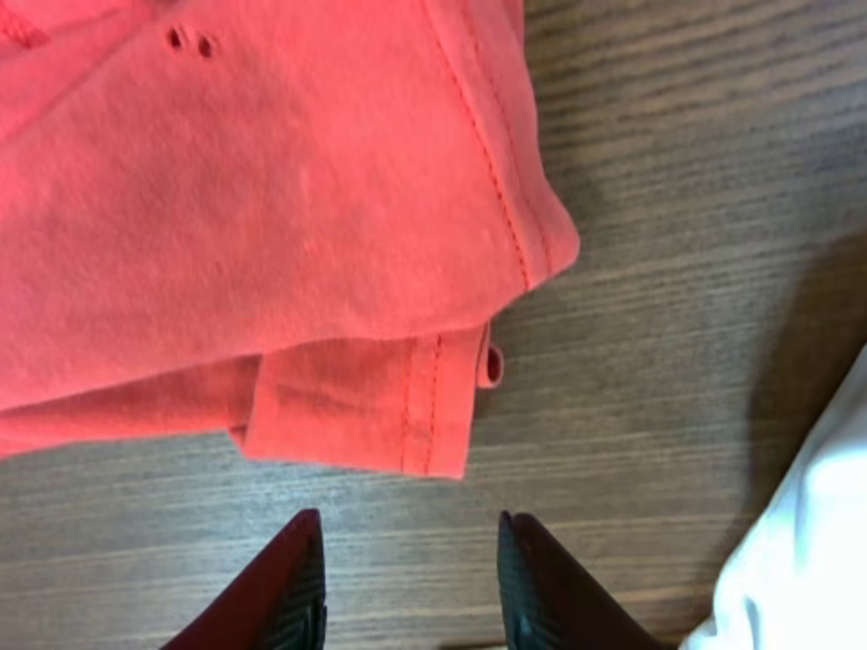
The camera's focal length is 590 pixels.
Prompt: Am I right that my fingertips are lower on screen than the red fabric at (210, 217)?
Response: Yes.

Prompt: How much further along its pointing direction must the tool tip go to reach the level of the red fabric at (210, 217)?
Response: 4.8 cm.

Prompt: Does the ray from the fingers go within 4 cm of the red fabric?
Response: No.

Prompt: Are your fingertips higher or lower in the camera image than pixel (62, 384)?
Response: Lower.

